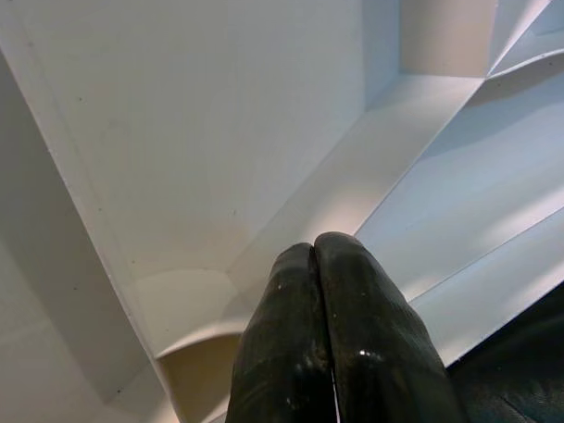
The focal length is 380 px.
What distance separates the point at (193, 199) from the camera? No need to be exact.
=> 11cm
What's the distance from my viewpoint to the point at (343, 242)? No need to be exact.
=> 8cm
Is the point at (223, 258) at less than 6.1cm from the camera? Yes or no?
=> No
